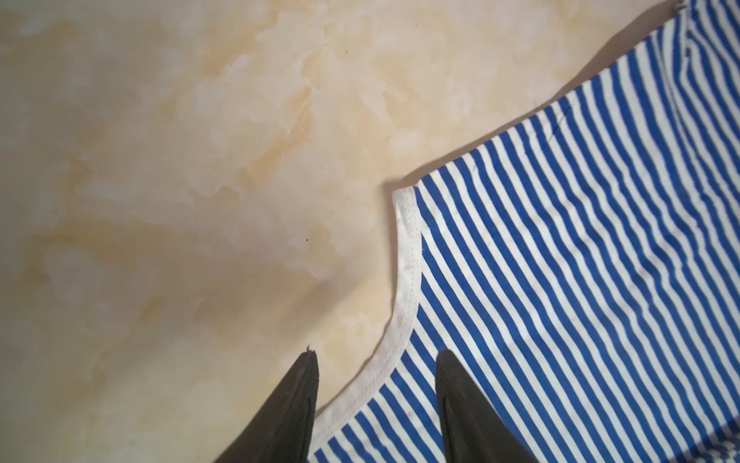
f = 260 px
1. Approach-axis distance from fingertips to the striped cloth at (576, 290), please. Roughly is fine. Say it as you would aloud.
Fifty-six millimetres
2. What side-to-side motion aligns the claw with the striped cloth? Roughly is fine. Say it as you would aloud.
One hundred twenty-one millimetres to the right
